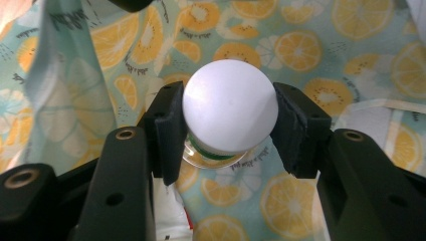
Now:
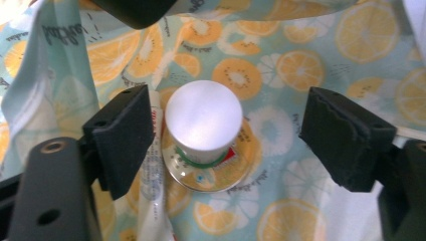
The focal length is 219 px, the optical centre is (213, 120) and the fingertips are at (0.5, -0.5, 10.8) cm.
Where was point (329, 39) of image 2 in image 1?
[325, 18]
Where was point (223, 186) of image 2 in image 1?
[228, 162]
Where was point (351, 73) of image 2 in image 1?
[347, 51]
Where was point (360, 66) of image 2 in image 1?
[356, 43]
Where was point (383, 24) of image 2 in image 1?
out of view
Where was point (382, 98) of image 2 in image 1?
[378, 74]
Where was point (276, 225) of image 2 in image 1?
[278, 196]
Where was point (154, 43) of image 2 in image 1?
[154, 30]
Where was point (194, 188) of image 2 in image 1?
[200, 165]
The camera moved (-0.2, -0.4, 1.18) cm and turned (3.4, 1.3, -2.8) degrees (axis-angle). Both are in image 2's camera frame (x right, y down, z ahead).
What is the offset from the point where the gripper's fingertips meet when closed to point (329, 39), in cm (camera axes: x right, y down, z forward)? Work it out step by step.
Match in image 1: (325, 18)
Lens distortion: small
Without the rotation = (325, 18) rotated by (-3.4, -1.3, 2.8) degrees = (321, 40)
Parallax in x = 321 - 329 = -8 px, too small to triangulate
Depth by eye: about 21.8 cm
Right of the camera: about 11.7 cm
Down from the camera: about -8.2 cm
Offset = (right, down, depth) - fingertips = (11.7, -8.2, 21.8) - (0.5, -0.5, 10.8) = (11.2, -7.7, 11.0) cm
Between the fingers? no
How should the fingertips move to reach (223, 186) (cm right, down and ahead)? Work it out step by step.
Match in image 1: (228, 162)
Lens distortion: small
Without the rotation = (228, 162) rotated by (-3.4, -1.3, 2.8) degrees = (221, 176)
Parallax in y = 176 - 186 = -10 px
Pixels from centre = 176 - 120 = 56 px
Depth = (focal length * move down - pixels from centre * move ahead) / parallax = (219 * (-0.4) - 56 * 1.18) / (-10) = (-87.6 - 66.08) / (-10) = -153.68 / (-10) = 15.4 cm
Right of the camera = (x - centre x) * depth / focal length = (223 - 213) * 15.4 / 219 = 0.7 cm
Down from the camera = (y - centre y) * depth / focal length = (186 - 120) * 15.4 / 219 = 4.6 cm
Offset = (right, down, depth) - fingertips = (0.7, 4.6, 15.4) - (0.5, -0.5, 10.8) = (0.2, 5.1, 4.6) cm
Between the fingers? no
